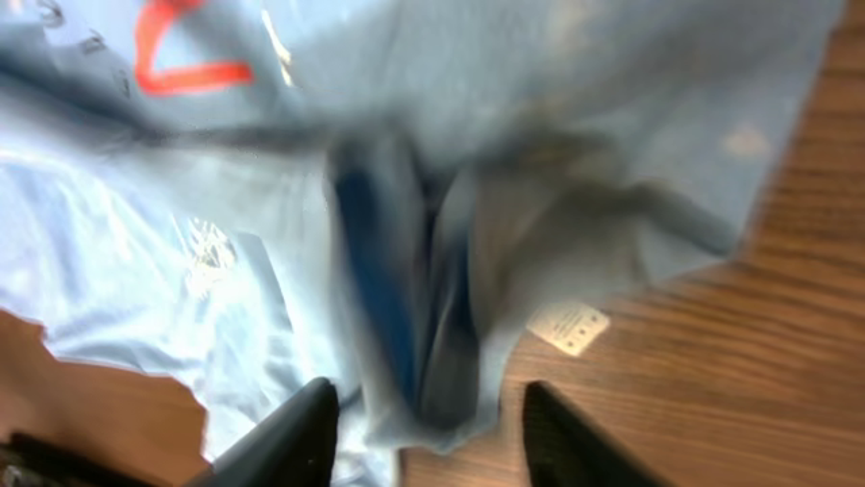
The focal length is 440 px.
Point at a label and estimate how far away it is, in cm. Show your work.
Pixel: (569, 323)
Endpoints: (543, 308), (592, 338)
Size in the image = √((592 - 543)² + (338 - 308)²) = 57 px
Physical size ≈ 2.4 cm
Distance from the camera = focal length · physical size / size in the image = 440 · 2.4 / 57 = 18.5 cm
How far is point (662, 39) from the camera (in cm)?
11.9
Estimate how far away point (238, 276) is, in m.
0.218
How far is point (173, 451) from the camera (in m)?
0.382
